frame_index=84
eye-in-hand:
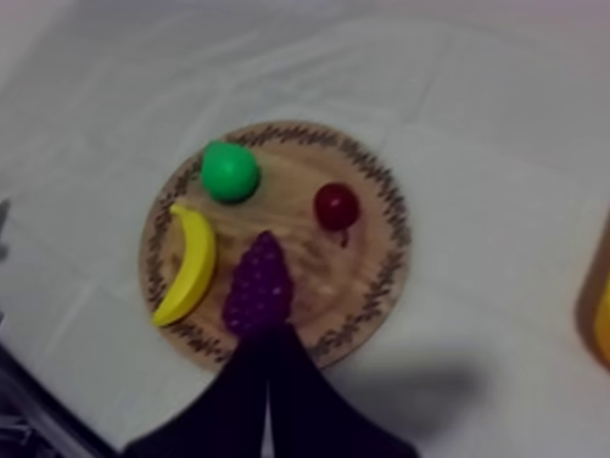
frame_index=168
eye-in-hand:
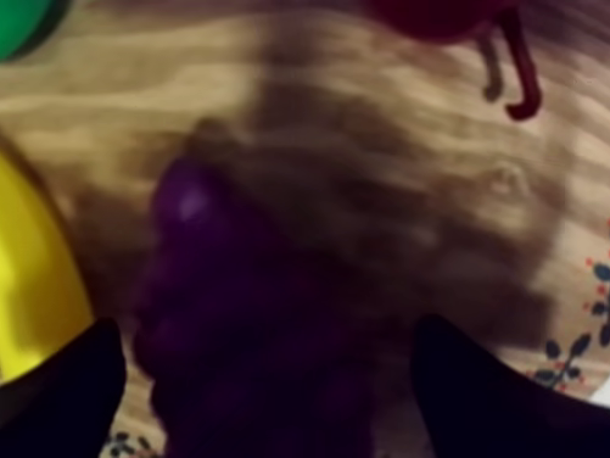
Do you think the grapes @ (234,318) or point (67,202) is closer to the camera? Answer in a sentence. Between the grapes @ (234,318) and point (67,202), the one closer to the camera is the grapes @ (234,318).
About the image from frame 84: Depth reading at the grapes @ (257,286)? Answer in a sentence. From where the picture was taken, the grapes @ (257,286) is about 442 mm away.
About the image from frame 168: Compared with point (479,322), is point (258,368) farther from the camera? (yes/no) no
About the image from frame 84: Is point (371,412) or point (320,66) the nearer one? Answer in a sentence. Between point (371,412) and point (320,66), the one that comes first in depth is point (371,412).
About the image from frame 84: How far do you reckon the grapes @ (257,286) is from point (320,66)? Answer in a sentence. The estimated distance from point (320,66) to the grapes @ (257,286) is 327 mm.
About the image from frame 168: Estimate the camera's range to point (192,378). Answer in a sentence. In camera coordinates, point (192,378) has a depth of 101 mm.
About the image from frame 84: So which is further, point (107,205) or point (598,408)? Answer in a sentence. Between point (598,408) and point (107,205), the one that lies farther from the camera is point (107,205).
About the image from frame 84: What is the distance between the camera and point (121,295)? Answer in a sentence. The distance from the camera to point (121,295) is 529 mm.
